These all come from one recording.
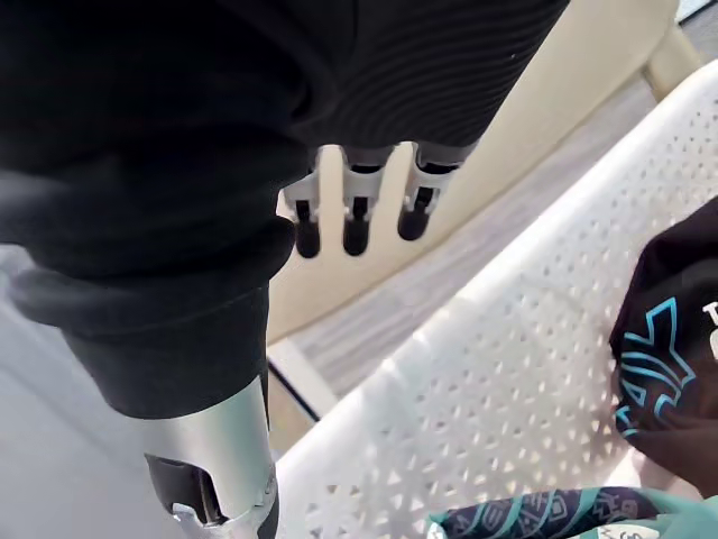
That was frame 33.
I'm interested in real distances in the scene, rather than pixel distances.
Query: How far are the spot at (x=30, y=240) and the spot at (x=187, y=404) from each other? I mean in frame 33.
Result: 3.7 cm.
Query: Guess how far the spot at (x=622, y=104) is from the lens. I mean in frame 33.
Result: 23.9 cm.
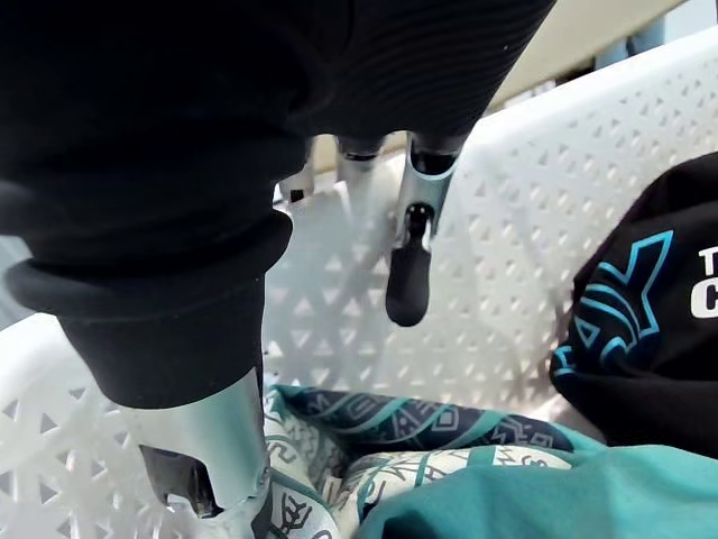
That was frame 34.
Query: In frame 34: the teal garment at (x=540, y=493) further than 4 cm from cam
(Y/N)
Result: Y.
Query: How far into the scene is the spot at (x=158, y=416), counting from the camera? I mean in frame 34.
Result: 6.6 cm.
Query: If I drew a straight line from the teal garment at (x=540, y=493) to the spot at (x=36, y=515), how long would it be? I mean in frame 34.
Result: 14.9 cm.
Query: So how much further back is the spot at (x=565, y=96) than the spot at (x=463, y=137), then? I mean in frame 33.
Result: 14.8 cm.
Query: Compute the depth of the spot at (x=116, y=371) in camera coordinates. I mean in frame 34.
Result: 6.1 cm.
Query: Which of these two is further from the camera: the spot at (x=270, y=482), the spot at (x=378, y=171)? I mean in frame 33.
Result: The spot at (x=378, y=171).
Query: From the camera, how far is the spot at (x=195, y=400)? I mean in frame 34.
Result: 6.6 cm.
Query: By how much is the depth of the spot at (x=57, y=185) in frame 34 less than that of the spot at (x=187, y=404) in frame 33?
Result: 2.4 cm.
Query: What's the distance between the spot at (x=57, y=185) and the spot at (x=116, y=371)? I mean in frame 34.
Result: 3.4 cm.
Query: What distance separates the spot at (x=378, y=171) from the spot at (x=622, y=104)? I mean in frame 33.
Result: 23.5 cm.
